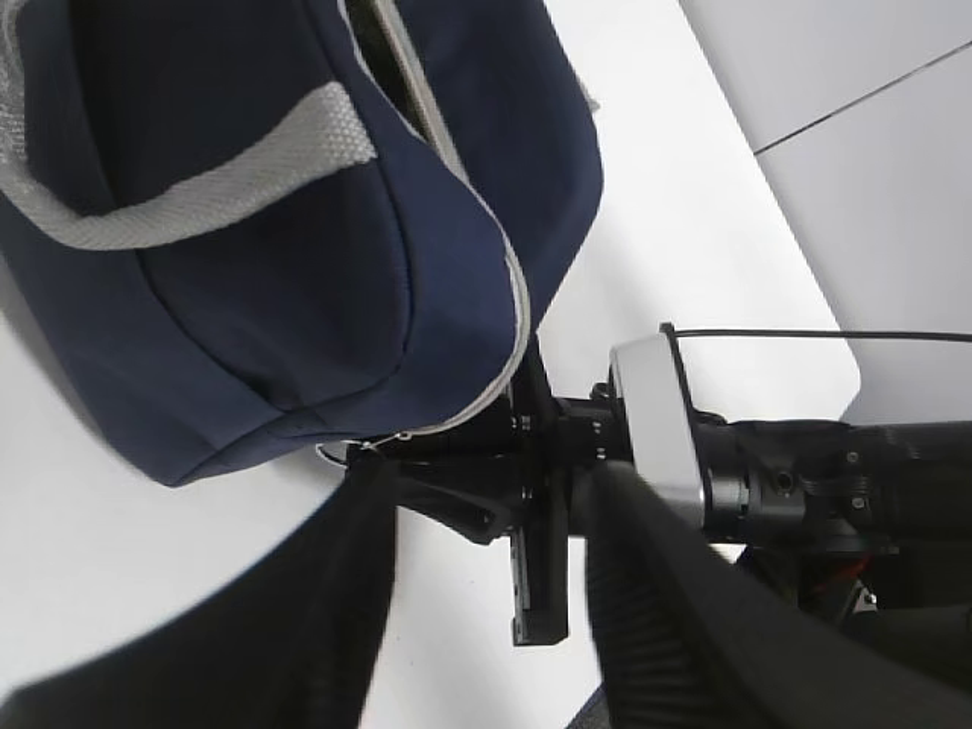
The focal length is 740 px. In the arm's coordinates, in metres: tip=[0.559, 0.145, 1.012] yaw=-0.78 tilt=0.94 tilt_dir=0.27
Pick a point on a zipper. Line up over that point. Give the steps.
Zipper: pixel (441, 135)
Where the gripper would land: (147, 610)
Offset right in the image ≈ 0.034 m
Offset up in the image ≈ 0.150 m
Image right, in the arm's axes = (cos(yaw), sin(yaw)) = (cos(-0.78), sin(-0.78)) = (0.711, -0.703)
Image up, in the arm's axes = (-sin(yaw), cos(yaw)) = (0.703, 0.711)
Move = offset right × image right + offset up × image up = 0.034 × (0.711, -0.703) + 0.150 × (0.703, 0.711) = (0.130, 0.083) m
New position = tip + move = (0.559, 0.145) + (0.130, 0.083) = (0.689, 0.228) m
Length of the move = √(0.130² + 0.083²) = 0.154 m
Lined up before the move (within 0.02 m)? 0.154 ≥ 0.02, so no
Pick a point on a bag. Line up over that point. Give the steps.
Bag: pixel (295, 220)
Where the gripper would land: (147, 610)
Offset right in the image ≈ -0.018 m (measured parallel to the ground, though from here the point appears right of the landing spot)
Offset up in the image ≈ 0.088 m
Image right, in the arm's axes = (cos(yaw), sin(yaw)) = (cos(-0.78), sin(-0.78)) = (0.711, -0.703)
Image up, in the arm's axes = (-sin(yaw), cos(yaw)) = (0.703, 0.711)
Move = offset right × image right + offset up × image up = -0.018 × (0.711, -0.703) + 0.088 × (0.703, 0.711) = (0.049, 0.075) m
New position = tip + move = (0.559, 0.145) + (0.049, 0.075) = (0.608, 0.220) m
Length of the move = √(0.049² + 0.075²) = 0.090 m
Lined up before the move (within 0.02 m)? 0.090 ≥ 0.02, so no
